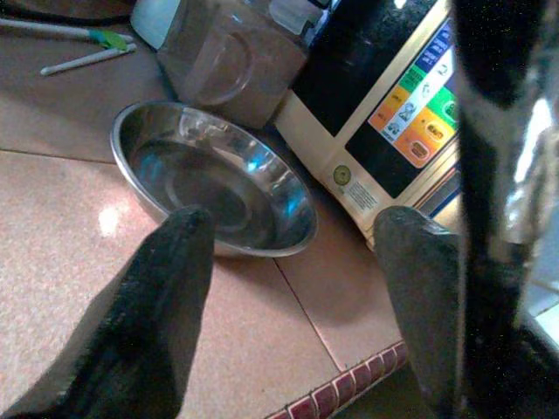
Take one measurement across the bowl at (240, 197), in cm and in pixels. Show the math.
True span ≈ 15.5 cm
Endpoints: (114, 127), (313, 238)
Apparent span = √((313 - 114)² + (238 - 127)²) = 228 px
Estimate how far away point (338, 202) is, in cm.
37.3
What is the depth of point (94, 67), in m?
0.329
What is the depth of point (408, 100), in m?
0.291
